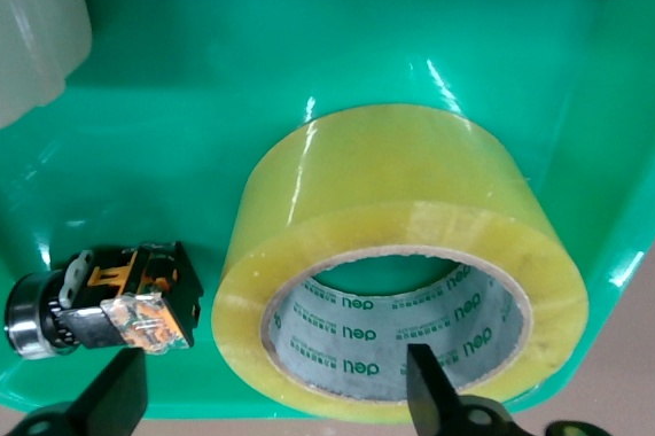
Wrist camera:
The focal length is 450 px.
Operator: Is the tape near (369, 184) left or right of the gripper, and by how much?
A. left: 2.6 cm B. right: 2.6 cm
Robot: B.
